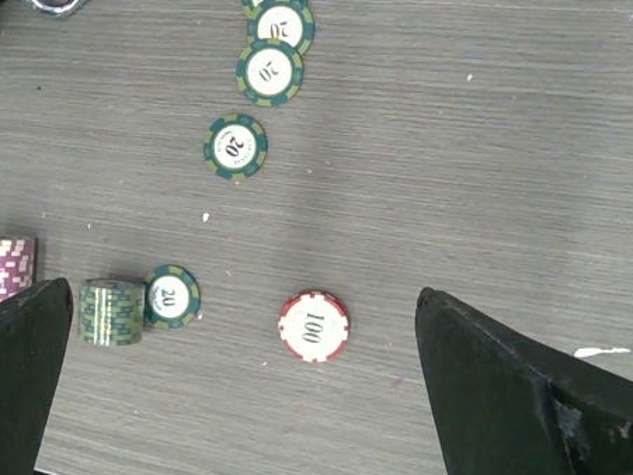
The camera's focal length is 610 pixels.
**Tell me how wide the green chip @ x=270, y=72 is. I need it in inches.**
1.6in

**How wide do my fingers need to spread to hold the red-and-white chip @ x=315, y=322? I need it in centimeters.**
4.1cm

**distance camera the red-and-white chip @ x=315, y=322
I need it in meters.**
0.355m

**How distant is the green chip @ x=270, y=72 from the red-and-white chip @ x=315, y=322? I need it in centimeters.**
15.0cm

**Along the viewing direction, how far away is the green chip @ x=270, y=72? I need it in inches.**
14.2in

